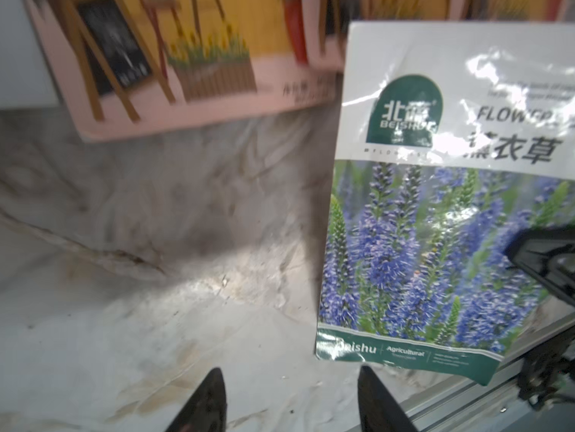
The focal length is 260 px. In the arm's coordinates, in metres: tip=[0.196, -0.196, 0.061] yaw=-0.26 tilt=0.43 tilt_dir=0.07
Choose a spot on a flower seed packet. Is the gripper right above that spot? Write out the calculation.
Flower seed packet: pixel (497, 136)
Where the gripper would land: (256, 305)
Gap right in the image ≈ 0.077 m
Gap up in the image ≈ 0.080 m
Image right, in the arm's axes = (cos(yaw), sin(yaw)) = (cos(-0.26), sin(-0.26)) = (0.966, -0.257)
Image up, in the arm's axes = (-sin(yaw), cos(yaw)) = (0.257, 0.966)
Move = gap right × image right + gap up × image up = 0.077 × (0.966, -0.257) + 0.080 × (0.257, 0.966) = (0.095, 0.057) m
New position = tip + move = (0.196, -0.196) + (0.095, 0.057) = (0.291, -0.139) m
Distance to move = √(0.095² + 0.057²) = 0.111 m
Lined up (within 0.02 m)? 0.111 ≥ 0.02, so no
